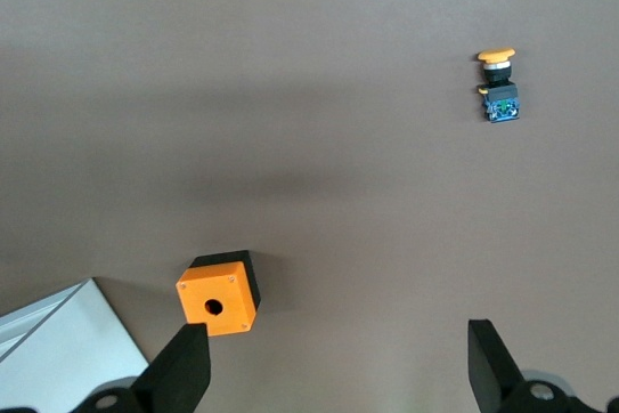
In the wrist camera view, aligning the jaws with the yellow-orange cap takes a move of 15.3 centimetres to the right and 14.4 centimetres up.
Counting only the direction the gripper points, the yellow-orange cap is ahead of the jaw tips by 32.3 centimetres.
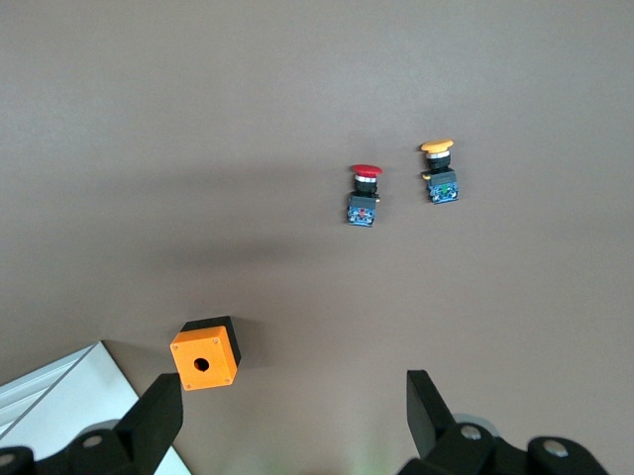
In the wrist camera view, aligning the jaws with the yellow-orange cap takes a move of 16.3 centimetres to the right and 13.8 centimetres up.
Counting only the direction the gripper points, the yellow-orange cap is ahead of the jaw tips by 32.7 centimetres.
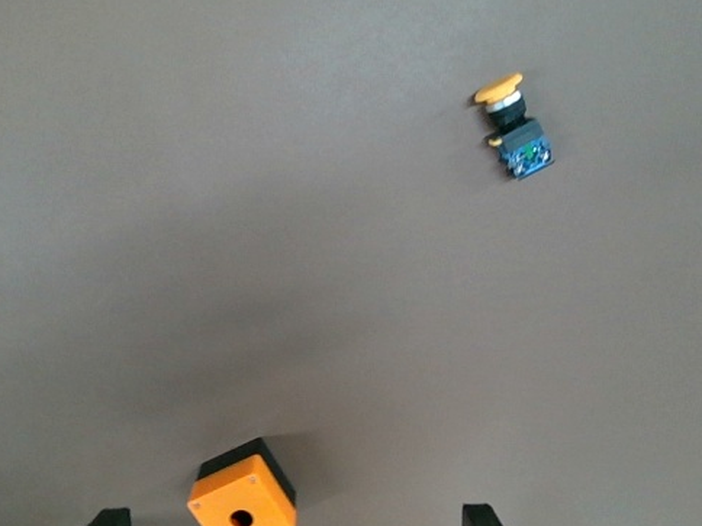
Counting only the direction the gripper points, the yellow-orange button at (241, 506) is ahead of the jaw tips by 32.9 centimetres.
